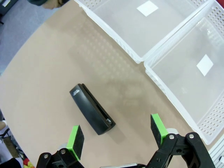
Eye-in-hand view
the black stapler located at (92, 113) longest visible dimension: 11.2 centimetres.
